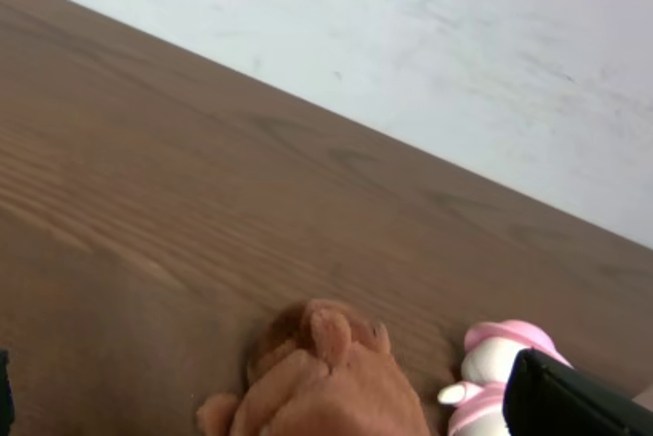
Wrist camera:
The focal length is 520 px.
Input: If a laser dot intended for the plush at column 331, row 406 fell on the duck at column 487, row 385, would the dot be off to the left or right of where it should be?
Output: Right.
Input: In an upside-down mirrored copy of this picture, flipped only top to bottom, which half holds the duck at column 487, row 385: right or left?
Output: Right.
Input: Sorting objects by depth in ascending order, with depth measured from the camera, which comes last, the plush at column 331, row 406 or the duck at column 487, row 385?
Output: The duck.
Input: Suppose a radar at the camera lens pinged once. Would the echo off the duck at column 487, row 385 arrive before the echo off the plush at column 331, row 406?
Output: No.
